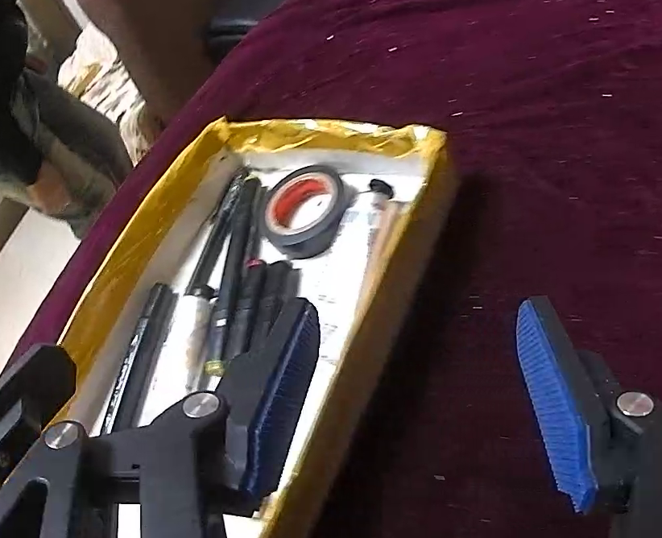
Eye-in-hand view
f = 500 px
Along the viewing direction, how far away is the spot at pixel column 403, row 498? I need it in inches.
7.6 in.

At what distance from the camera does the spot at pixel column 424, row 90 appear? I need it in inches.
13.2 in.

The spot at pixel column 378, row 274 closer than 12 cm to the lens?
No.

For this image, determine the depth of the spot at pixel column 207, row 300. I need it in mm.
284 mm.

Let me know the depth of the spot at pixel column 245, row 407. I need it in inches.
3.4 in.

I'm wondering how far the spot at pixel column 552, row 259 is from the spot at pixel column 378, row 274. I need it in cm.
8.5 cm.

